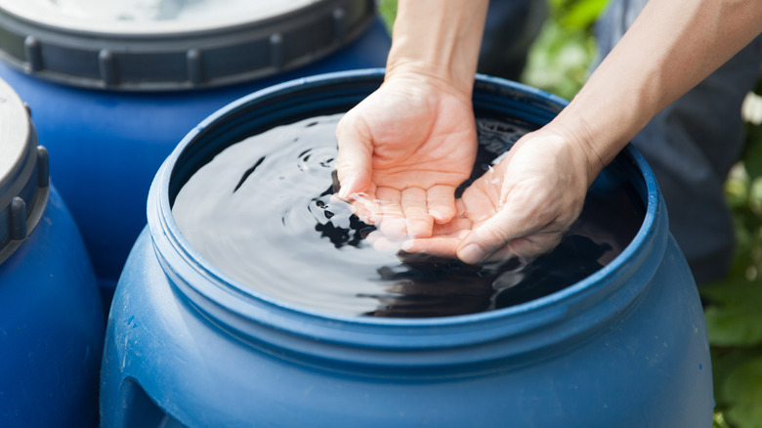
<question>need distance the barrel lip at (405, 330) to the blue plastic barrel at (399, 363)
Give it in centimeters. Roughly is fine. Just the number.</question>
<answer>3</answer>
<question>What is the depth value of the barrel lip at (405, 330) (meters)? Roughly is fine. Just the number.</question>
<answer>0.91</answer>
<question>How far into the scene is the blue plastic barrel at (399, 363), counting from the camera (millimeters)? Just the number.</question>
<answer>919</answer>
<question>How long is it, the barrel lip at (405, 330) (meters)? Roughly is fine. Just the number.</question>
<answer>0.38</answer>
